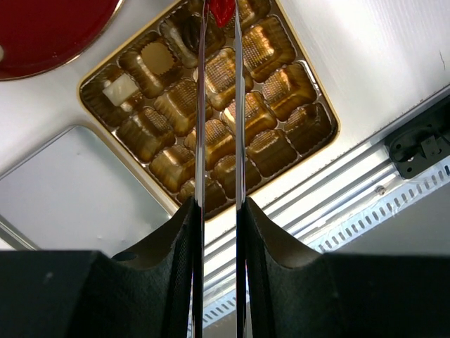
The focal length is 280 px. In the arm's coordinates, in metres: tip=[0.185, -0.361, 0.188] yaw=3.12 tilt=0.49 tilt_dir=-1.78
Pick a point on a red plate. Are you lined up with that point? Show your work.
Red plate: at (46, 33)
Spot straight below the gripper: (206, 134)
Offset right in the image ≈ -0.145 m
Offset up in the image ≈ 0.093 m
Image right, in the arm's axes = (cos(yaw), sin(yaw)) = (cos(3.12), sin(3.12)) = (-1.000, 0.022)
Image up, in the arm's axes = (-sin(yaw), cos(yaw)) = (-0.022, -1.000)
Move = offset right × image right + offset up × image up = -0.145 × (-1.000, 0.022) + 0.093 × (-0.022, -1.000) = (0.143, -0.096) m
Target = tip + move = (0.185, -0.361) + (0.143, -0.096) = (0.328, -0.457) m
Distance to move = √(0.143² + (-0.096)²) = 0.172 m
Lined up (within 0.02 m)? 0.172 ≥ 0.02, so no
